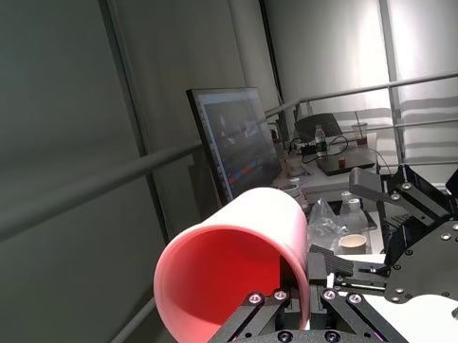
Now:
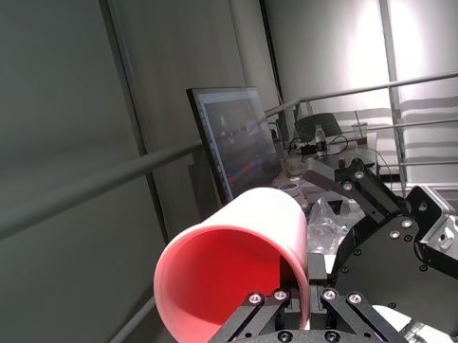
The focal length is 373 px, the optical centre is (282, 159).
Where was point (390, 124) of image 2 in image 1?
[390, 124]
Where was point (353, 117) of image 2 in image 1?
[353, 118]
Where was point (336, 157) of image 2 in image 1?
[336, 157]
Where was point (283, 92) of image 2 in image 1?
[283, 92]
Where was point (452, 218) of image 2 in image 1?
moved
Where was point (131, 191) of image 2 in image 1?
[131, 192]
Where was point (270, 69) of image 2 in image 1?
[270, 70]
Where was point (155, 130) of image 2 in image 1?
[156, 131]
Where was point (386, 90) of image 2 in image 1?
[386, 90]
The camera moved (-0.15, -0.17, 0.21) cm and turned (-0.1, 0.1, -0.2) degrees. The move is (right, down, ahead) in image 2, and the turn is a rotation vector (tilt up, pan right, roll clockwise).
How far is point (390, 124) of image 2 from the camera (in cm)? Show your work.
In image 1: (390, 124)
Lens distortion: small
Without the rotation = (390, 124) rotated by (0.1, -0.1, 0.2) degrees = (389, 124)
Parallax in x = 389 − 390 = -1 px, too small to triangulate
Depth ≈ 291.9 cm
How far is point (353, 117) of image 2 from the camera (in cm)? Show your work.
In image 1: (353, 118)
Lens distortion: small
Without the rotation = (353, 118) rotated by (0.1, -0.1, 0.2) degrees = (352, 118)
Parallax in x = 352 − 353 = -1 px, too small to triangulate
Depth ≈ 300.2 cm
